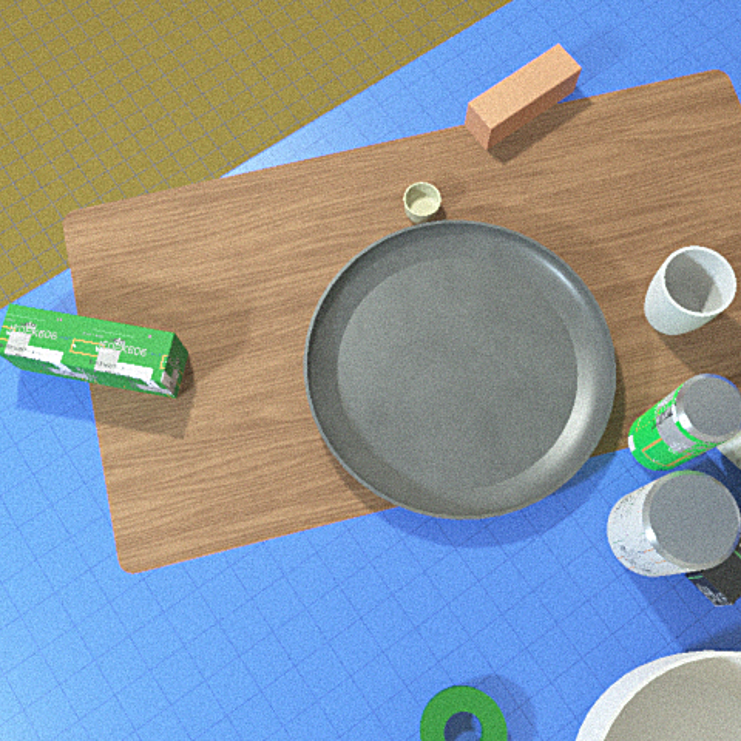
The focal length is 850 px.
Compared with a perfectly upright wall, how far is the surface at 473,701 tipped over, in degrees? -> 90°
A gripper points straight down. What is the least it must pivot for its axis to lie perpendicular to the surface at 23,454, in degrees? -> 0°
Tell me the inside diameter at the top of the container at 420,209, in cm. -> 3 centimeters
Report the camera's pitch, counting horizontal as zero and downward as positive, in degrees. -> 74°
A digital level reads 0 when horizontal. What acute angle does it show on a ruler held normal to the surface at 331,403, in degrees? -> 67°
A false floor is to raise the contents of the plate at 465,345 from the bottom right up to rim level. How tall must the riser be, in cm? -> 2 centimeters
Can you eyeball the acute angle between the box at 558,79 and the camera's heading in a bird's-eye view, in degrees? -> 55°
